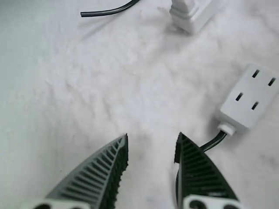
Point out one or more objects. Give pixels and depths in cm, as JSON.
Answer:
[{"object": "white outlet socket", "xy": [250, 100], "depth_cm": 13.8}]

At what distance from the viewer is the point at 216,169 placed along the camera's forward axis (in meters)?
0.09

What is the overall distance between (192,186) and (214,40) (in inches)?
5.49

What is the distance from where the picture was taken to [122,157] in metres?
0.11

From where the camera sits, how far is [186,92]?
172 mm

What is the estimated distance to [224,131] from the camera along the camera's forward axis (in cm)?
14.5

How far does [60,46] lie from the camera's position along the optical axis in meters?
0.22

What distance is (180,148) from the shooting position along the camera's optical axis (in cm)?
11.4

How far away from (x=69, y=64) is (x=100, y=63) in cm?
3.6

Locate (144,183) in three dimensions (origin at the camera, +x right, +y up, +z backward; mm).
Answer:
(3, -64, -159)

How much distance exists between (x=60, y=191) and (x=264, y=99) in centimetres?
13.7

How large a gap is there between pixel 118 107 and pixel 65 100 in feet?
0.19

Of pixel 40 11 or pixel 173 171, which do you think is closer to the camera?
pixel 173 171

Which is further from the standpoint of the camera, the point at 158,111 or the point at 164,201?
the point at 158,111

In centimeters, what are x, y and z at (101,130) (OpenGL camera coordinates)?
(-3.6, -2.4, -18.2)

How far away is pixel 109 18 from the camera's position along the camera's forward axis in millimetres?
216

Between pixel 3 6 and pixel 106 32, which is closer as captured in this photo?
pixel 106 32

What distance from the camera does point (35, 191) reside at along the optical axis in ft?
0.60
